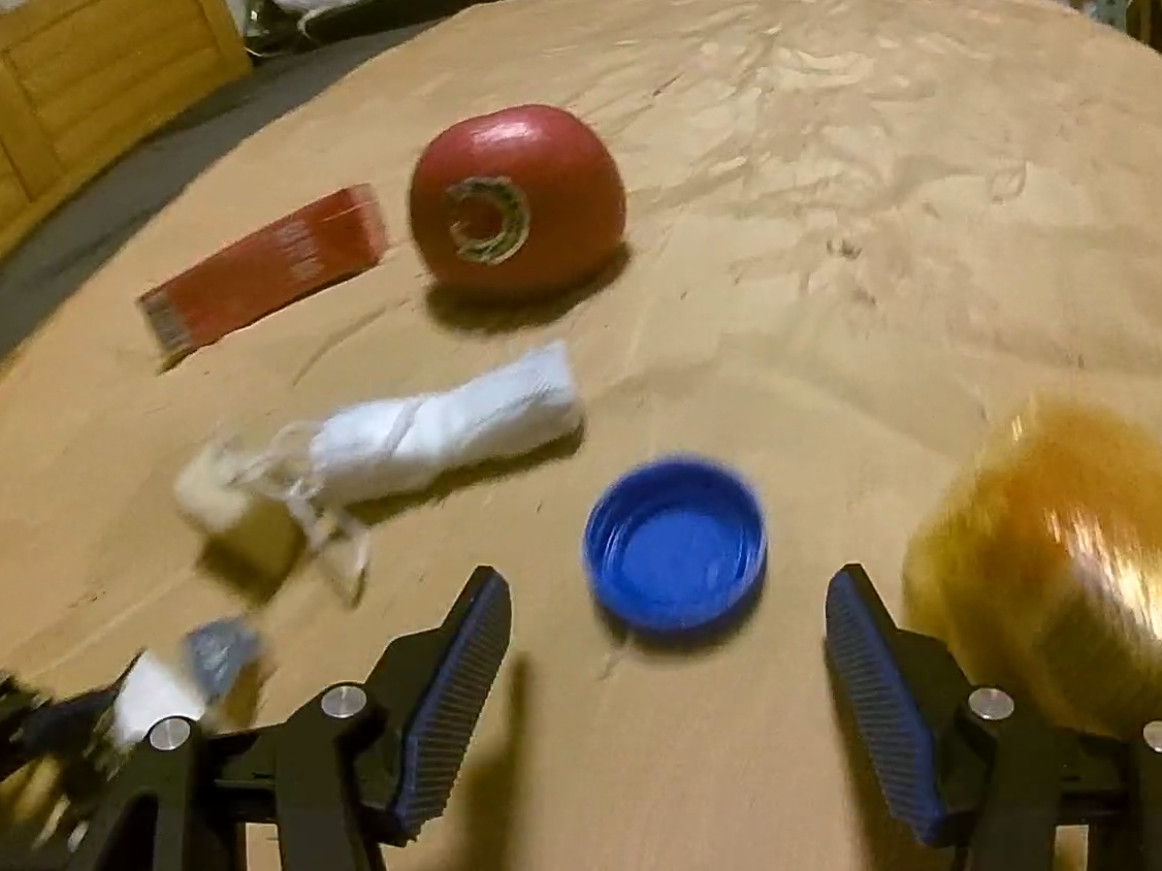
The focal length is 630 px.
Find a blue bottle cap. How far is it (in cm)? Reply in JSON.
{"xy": [675, 545], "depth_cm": 13.8}
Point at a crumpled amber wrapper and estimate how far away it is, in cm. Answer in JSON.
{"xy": [1141, 600], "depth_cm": 7.6}
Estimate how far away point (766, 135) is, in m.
0.317
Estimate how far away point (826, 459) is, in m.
0.156
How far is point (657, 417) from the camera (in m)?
0.175
